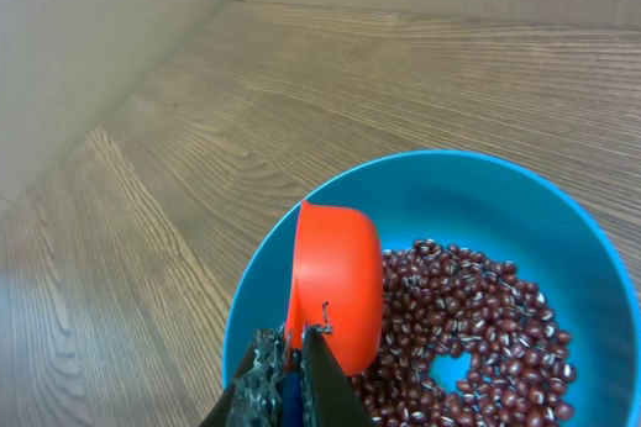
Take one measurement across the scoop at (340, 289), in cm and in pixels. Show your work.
Physical size ≈ 2.9 cm
Opposite edges: (292, 284), (382, 295)
Apparent size = √((382 − 292)² + (295 − 284)²) = 91 px
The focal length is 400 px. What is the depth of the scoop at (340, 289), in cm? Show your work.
Depth = focal length × physical size ÷ apparent size = 400 × 2.9 ÷ 91 = 12.7 cm
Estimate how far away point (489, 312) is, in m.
0.194
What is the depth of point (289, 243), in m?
0.230
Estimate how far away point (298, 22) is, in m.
0.623
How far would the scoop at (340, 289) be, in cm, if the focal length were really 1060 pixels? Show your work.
Depth = focal length × physical size ÷ apparent size = 1060 × 2.9 ÷ 91 = 33.8 cm
